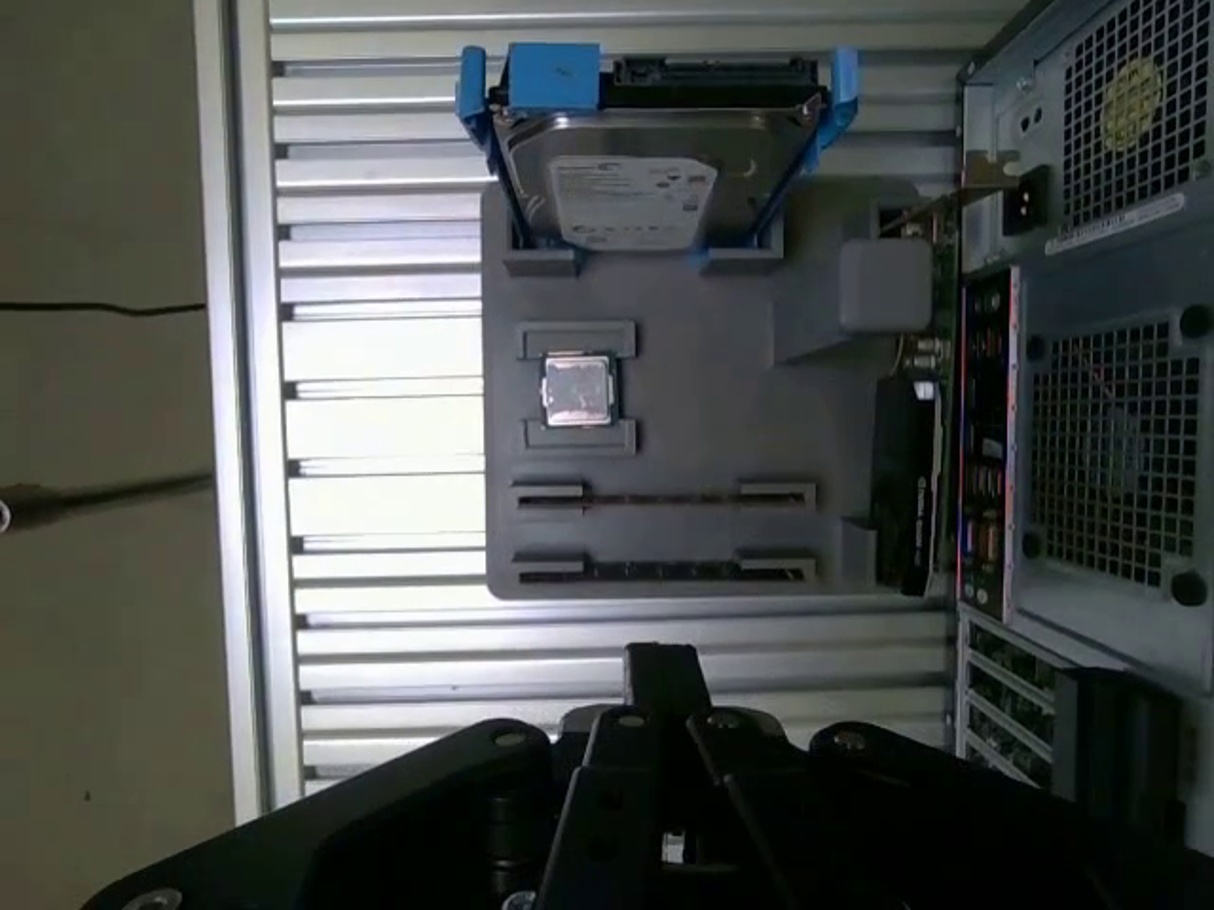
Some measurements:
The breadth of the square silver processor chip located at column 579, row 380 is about 3.4 cm.
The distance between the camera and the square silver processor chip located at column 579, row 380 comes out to 35.7 cm.
